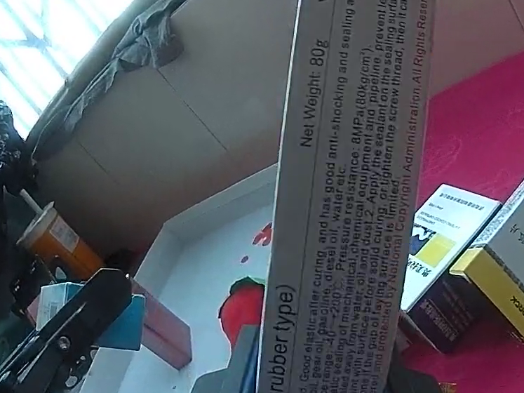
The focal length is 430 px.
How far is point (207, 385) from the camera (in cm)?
9.4
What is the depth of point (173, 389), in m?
0.36
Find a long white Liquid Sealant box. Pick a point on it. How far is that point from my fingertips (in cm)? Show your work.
Where the fingertips would meet: at (318, 345), depth ≈ 12.9 cm
Long white Liquid Sealant box: at (353, 123), depth ≈ 8.2 cm
Forward = object depth - fingertip depth = 8.2 - 12.9 = -4.7 cm
Right of the fingertips ≈ 0.6 cm
Down from the fingertips ≈ -5.6 cm
Total distance = sqrt(forward^2 + right^2 + down^2) = sqrt((-4.7)^2 + 0.6^2 + (-5.6)^2) = 7.3 cm
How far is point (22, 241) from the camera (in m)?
0.54
